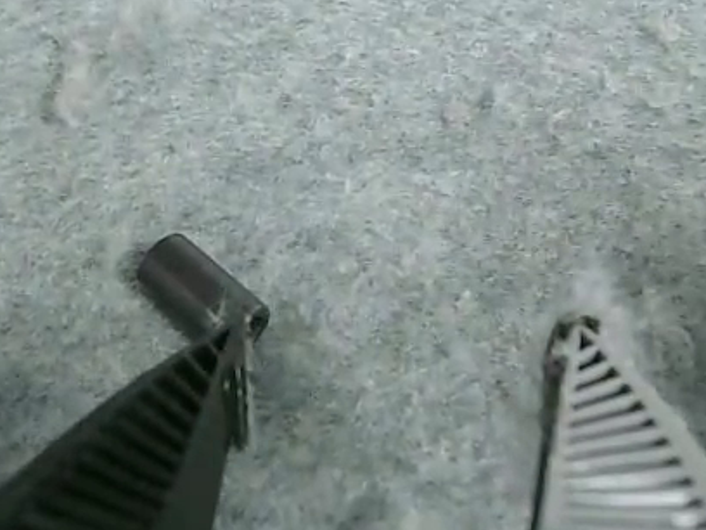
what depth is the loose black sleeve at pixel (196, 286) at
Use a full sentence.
Judging by eye, the loose black sleeve at pixel (196, 286) is 201 millimetres from the camera.

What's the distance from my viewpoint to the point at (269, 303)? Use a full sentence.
The point at (269, 303) sits 214 millimetres from the camera.

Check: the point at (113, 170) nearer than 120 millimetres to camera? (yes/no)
No

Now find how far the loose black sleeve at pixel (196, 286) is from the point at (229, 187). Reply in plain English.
Straight-line distance, the point at (229, 187) to the loose black sleeve at pixel (196, 286): 47 millimetres.

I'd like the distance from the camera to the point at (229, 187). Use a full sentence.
The depth of the point at (229, 187) is 237 millimetres.

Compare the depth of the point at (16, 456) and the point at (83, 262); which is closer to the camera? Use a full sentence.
Depth-wise, of the point at (16, 456) and the point at (83, 262), the nearer is the point at (16, 456).

